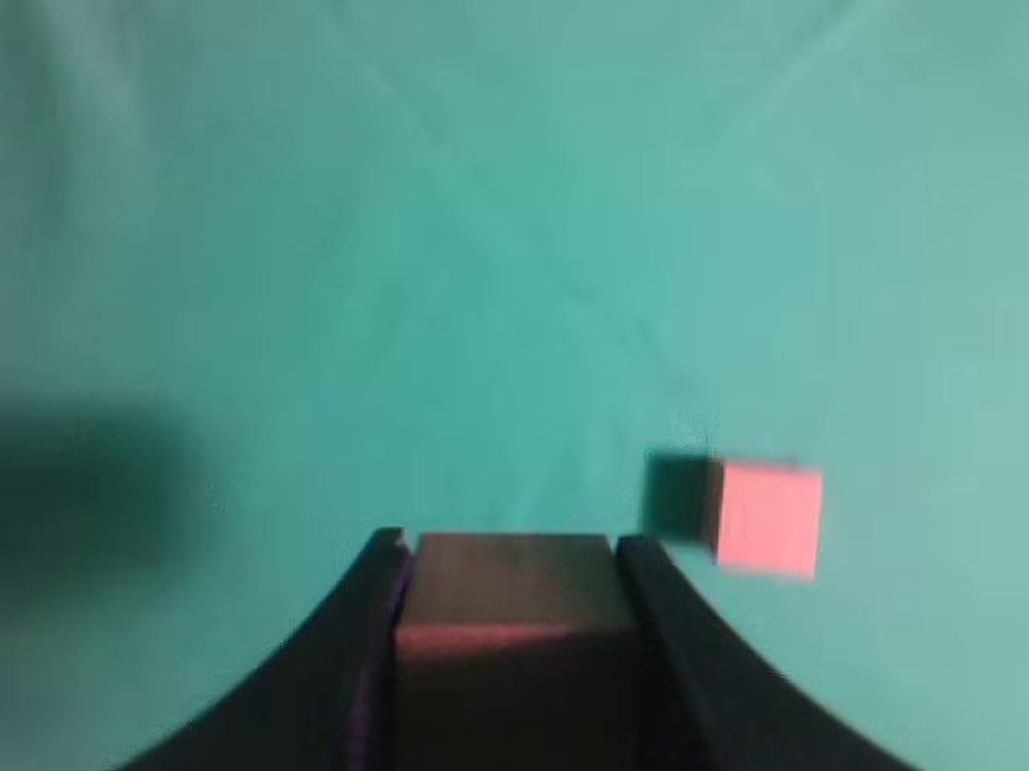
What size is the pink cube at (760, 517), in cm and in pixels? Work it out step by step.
Actual span ≈ 3.3 cm
Edges: (708, 512), (818, 524)
Span in pixels = √((818 − 708)² + (524 − 512)²) = 111 px
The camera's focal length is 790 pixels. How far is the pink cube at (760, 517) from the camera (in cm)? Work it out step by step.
Distance from the camera = focal length × actual span ÷ span in pixels = 790 × 3.3 ÷ 111 = 23.5 cm
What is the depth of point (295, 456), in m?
0.28
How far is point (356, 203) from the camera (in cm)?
28.3
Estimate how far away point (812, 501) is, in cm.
24.3
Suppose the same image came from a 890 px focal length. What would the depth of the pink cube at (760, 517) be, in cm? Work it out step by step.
Distance from the camera = focal length × actual span ÷ span in pixels = 890 × 3.3 ÷ 111 = 26.5 cm
